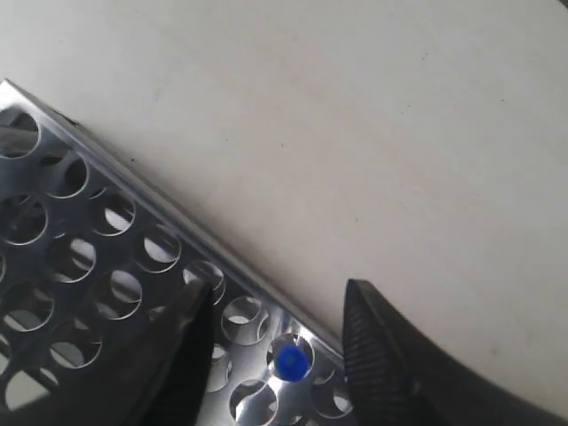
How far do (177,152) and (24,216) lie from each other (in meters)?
0.107

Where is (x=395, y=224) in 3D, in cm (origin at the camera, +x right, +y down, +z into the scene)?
(7.6, 2.0, 29.6)

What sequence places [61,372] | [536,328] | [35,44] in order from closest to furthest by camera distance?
[61,372], [35,44], [536,328]

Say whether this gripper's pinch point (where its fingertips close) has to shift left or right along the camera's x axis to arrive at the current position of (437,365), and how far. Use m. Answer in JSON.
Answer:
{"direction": "right", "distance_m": 0.028}

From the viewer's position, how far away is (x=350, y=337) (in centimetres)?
11.0

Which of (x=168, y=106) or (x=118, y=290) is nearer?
(x=118, y=290)

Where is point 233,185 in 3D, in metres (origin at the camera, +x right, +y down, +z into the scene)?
(-0.032, -0.007, 0.285)

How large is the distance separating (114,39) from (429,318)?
274 mm

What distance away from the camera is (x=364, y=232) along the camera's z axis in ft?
0.963

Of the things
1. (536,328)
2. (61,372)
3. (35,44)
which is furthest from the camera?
(536,328)

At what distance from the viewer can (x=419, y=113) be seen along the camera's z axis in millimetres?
302

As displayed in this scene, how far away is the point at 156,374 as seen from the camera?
72 millimetres

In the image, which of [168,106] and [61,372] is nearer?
[61,372]

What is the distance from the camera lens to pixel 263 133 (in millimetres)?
289

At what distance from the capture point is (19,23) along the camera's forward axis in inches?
10.75

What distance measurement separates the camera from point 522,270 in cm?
30.5

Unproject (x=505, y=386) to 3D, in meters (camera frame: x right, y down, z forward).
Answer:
(0.151, 0.130, 0.300)

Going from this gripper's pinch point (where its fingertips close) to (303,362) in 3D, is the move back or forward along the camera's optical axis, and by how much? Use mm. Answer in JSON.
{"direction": "forward", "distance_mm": 44}

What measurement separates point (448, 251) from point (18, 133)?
10.25 inches

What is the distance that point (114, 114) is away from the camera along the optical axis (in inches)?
10.95

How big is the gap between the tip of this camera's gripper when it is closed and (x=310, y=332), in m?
0.085

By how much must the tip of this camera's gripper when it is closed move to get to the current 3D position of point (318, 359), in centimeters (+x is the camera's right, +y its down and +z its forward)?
(1.6, 4.2, 7.8)

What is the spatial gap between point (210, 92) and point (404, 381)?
244 millimetres

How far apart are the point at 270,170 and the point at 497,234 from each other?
0.535ft

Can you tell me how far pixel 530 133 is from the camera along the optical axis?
310 mm

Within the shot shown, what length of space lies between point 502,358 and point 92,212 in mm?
277
